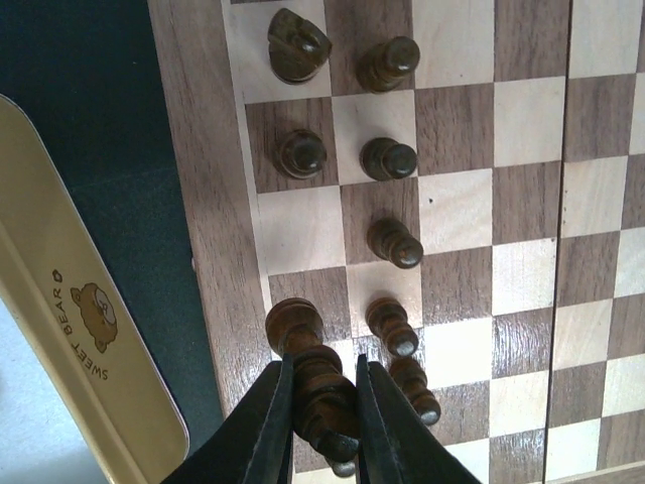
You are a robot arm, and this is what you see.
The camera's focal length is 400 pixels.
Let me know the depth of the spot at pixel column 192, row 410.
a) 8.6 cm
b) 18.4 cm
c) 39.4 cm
b
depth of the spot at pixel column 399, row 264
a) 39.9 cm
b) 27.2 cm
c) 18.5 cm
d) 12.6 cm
d
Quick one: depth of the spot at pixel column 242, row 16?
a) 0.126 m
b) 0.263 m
a
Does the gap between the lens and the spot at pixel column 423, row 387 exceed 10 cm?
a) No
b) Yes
b
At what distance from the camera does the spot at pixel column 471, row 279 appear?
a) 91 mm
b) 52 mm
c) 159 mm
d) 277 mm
c
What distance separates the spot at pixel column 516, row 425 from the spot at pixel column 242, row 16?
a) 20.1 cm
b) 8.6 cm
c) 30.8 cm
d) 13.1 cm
a
